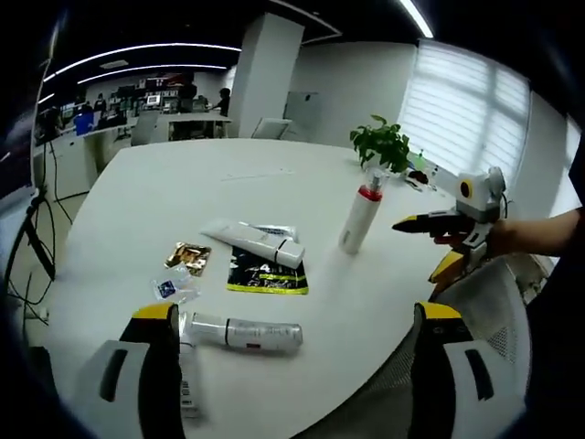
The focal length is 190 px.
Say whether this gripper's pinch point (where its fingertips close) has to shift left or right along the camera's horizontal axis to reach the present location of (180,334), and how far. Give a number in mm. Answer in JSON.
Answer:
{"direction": "left", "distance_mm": 119}

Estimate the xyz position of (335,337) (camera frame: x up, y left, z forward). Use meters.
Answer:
(-0.156, -0.051, 0.216)

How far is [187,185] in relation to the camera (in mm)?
468

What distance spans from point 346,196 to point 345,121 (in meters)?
2.58

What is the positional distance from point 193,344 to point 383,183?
1.203 feet

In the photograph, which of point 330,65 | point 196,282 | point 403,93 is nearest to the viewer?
point 196,282

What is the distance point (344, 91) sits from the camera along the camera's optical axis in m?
2.54

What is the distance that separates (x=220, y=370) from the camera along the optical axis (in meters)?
0.15

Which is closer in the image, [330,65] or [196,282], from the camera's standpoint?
[196,282]

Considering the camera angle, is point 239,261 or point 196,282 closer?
point 196,282

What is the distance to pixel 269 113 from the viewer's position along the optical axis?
2.80 m

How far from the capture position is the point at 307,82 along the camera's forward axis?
3.04 meters

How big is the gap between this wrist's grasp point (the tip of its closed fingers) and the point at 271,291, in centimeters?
15.1

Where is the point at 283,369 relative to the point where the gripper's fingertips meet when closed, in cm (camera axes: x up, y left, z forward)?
(-11.8, 1.2, 4.5)

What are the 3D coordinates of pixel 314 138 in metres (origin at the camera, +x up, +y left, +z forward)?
(1.423, -0.318, 3.207)

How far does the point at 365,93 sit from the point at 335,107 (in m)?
0.59

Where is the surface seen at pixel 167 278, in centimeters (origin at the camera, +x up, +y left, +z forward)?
(-8.7, 18.9, 22.6)

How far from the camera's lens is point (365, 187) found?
325 mm

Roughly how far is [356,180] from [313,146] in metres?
0.61

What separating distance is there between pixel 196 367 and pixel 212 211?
0.32 meters

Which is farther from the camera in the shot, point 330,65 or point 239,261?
point 330,65

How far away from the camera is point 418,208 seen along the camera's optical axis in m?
0.73

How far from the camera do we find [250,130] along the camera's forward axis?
2780 mm

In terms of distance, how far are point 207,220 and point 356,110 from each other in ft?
9.54

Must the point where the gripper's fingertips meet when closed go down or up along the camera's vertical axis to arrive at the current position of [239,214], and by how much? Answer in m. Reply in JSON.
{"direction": "up", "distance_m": 0.060}

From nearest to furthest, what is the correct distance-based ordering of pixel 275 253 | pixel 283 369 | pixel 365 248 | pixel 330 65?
pixel 283 369 < pixel 275 253 < pixel 365 248 < pixel 330 65

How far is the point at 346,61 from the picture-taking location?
7.678 feet
